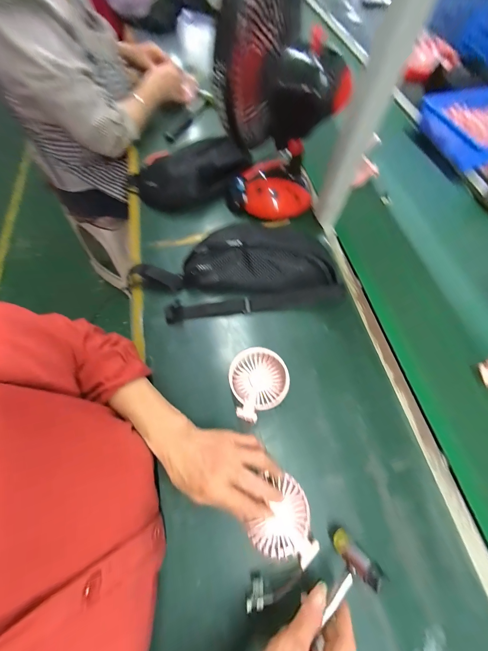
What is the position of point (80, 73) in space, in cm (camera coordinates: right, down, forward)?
(-35.4, -54.6, 53.3)

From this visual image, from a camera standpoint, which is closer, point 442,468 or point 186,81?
point 442,468

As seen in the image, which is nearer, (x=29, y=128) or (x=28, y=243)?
(x=29, y=128)

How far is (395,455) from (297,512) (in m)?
0.16

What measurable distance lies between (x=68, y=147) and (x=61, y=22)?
0.25 meters

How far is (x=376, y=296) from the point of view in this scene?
2.273 ft

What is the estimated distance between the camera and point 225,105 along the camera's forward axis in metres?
0.36

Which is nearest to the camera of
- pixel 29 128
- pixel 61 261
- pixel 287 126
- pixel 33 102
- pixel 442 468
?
pixel 442 468

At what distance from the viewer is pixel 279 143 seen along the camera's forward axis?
0.49 meters

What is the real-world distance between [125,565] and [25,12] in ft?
2.99

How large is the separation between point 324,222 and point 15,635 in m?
0.63

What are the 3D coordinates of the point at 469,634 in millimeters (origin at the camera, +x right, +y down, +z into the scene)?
(264, 361, 288)

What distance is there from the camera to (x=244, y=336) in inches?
17.60

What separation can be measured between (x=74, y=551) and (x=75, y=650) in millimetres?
61

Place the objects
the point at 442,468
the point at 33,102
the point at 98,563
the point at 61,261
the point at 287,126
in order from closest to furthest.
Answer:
the point at 98,563
the point at 442,468
the point at 287,126
the point at 33,102
the point at 61,261

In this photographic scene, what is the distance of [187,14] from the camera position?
835 millimetres

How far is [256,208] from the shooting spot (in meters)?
0.53

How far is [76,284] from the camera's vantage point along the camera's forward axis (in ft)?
4.65

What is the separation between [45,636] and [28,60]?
83.9 centimetres

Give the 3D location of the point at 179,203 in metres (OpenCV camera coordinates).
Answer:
(-0.149, -0.279, 0.563)

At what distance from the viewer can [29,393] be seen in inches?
8.60

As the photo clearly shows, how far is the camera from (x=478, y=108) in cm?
70.5

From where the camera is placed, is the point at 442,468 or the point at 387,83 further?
the point at 442,468
